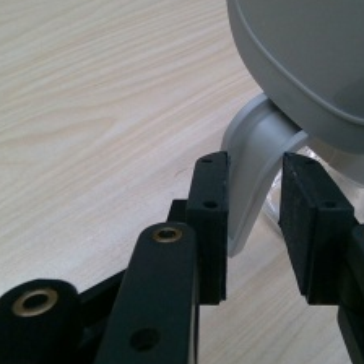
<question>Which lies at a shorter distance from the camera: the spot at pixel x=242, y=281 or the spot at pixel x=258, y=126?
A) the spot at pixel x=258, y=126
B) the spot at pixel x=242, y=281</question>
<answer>A) the spot at pixel x=258, y=126</answer>
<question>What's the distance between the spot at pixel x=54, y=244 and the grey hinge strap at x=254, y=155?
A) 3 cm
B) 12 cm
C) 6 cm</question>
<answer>B) 12 cm</answer>
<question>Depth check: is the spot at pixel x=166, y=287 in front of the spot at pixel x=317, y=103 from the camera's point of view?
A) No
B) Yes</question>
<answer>B) Yes</answer>
